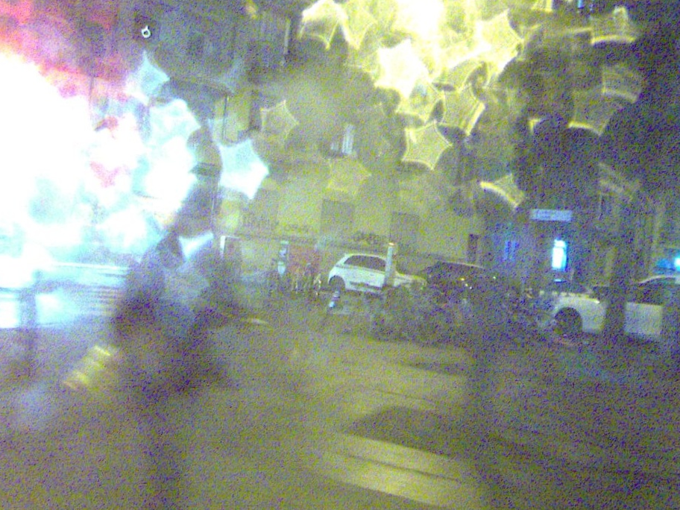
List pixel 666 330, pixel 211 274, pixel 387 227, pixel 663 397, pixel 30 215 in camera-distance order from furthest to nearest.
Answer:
1. pixel 387 227
2. pixel 30 215
3. pixel 666 330
4. pixel 663 397
5. pixel 211 274

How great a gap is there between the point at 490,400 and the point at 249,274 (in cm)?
273

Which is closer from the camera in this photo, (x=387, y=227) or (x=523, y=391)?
(x=523, y=391)

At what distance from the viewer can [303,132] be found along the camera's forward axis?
95.6 ft

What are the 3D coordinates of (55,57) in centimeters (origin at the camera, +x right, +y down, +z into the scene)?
(-890, -596, 2282)

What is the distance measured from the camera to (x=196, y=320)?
11.4 ft

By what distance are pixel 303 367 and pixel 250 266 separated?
5131 millimetres

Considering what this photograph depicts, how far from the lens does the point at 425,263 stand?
34.2m

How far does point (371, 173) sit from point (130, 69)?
37.8 feet

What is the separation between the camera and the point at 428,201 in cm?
3408

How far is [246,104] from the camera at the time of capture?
27.4m

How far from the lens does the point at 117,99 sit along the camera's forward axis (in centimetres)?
2545

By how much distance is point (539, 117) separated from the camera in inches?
215

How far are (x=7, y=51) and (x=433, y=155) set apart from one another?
18816mm

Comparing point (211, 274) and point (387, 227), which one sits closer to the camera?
point (211, 274)

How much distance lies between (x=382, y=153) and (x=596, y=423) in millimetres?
25661

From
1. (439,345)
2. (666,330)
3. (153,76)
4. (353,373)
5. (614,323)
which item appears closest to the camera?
(353,373)

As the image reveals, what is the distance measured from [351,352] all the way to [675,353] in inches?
290

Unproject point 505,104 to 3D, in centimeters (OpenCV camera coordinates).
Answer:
(120, -105, 538)

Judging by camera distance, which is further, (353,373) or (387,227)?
(387,227)

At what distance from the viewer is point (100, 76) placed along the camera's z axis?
2373 cm

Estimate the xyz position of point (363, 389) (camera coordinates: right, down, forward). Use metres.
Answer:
(0.24, 1.35, 7.67)

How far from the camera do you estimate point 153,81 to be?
984 inches
